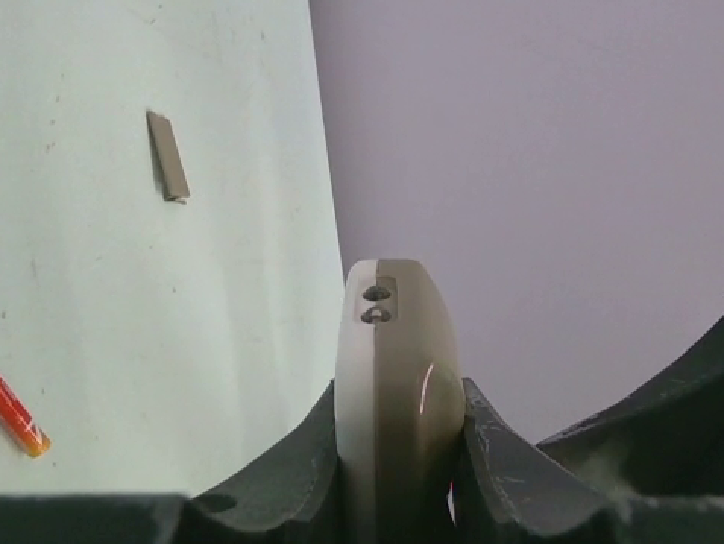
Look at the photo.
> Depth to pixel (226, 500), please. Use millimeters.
Around 75 mm.
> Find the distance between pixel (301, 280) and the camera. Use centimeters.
The depth is 62.7 cm.
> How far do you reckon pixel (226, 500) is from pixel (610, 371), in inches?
That's roughly 29.7 in.
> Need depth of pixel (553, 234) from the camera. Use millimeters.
Roughly 764 mm from the viewpoint.
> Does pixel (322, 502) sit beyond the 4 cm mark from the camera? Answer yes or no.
yes
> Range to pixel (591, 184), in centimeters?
About 75.1 cm.
